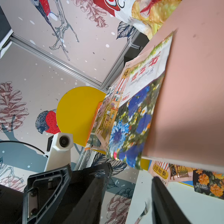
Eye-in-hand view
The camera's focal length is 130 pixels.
1. Would you say the blue-flower seed bag near (131, 123) is less than 4 inches from the gripper's fingertips? Reply YES or NO.
YES.
